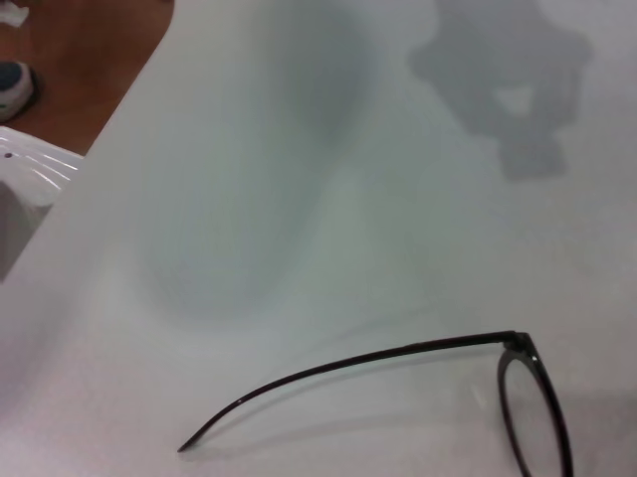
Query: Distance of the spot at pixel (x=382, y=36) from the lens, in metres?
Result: It's about 0.357 metres away.
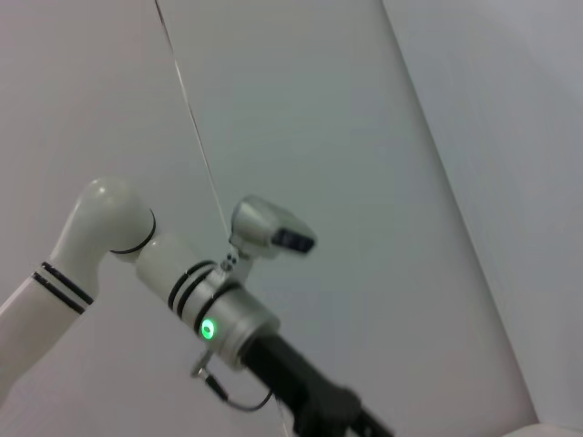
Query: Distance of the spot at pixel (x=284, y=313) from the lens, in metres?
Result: It's about 0.902 metres away.
